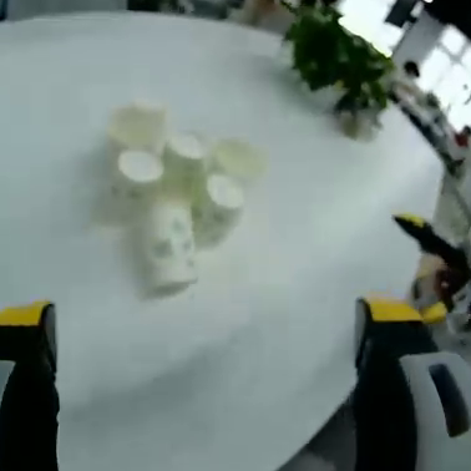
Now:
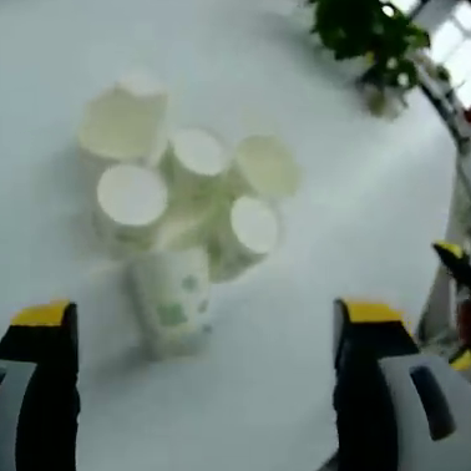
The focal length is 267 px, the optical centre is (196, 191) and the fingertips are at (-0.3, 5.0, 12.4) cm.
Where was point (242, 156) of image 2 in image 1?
[219, 150]
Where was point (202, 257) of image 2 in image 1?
[187, 213]
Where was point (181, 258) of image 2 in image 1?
[171, 210]
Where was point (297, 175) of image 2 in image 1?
[263, 164]
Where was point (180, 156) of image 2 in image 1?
[173, 147]
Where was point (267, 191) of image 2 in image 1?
[238, 173]
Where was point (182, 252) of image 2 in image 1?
[172, 207]
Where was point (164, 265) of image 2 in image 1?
[158, 213]
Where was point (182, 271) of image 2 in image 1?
[172, 218]
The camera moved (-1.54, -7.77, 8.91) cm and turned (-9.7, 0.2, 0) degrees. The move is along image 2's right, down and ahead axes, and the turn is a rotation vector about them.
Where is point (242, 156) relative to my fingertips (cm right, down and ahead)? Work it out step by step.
In image 1: (219, 150)
Lens distortion: small
Without the rotation = (219, 150) rotated by (9.7, -0.2, 0) degrees = (219, 102)
Parallax in y = 102 - 156 = -54 px
Pixels from centre = 102 - 191 = -89 px
Depth = (focal length × move down - pixels from centre × move ahead) / parallax = (267 × (-7.77) - (-89) × 8.91) / (-54) = (-2074.59 - (-792.99)) / (-54) = -1281.6 / (-54) = 23.7 cm
Right of the camera = (x - centre x) × depth / focal length = (242 - 196) × 23.7 / 267 = 4.1 cm
Down from the camera = (y - centre y) × depth / focal length = (156 - 191) × 23.7 / 267 = -3.1 cm
From the fingertips = (right, down, depth) - fingertips = (4.1, -3.1, 23.7) - (-0.3, 5.0, 12.4) = (4.4, -8.1, 11.3) cm
Between the fingers? no
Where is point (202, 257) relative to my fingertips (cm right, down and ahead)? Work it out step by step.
In image 1: (187, 213)
Lens distortion: small
Without the rotation = (187, 213) rotated by (9.7, -0.2, 0) degrees = (186, 168)
Parallax in y = 168 - 257 = -89 px
Pixels from centre = 168 - 191 = -23 px
Depth = (focal length × move down - pixels from centre × move ahead) / parallax = (267 × (-7.77) - (-23) × 8.91) / (-89) = (-2074.59 - (-204.93)) / (-89) = -1869.66 / (-89) = 21.0 cm
Right of the camera = (x - centre x) × depth / focal length = (202 - 196) × 21.0 / 267 = 0.5 cm
Down from the camera = (y - centre y) × depth / focal length = (257 - 191) × 21.0 / 267 = 5.2 cm
From the fingertips = (right, down, depth) - fingertips = (0.5, 5.2, 21.0) - (-0.3, 5.0, 12.4) = (0.8, 0.2, 8.6) cm
Between the fingers? no
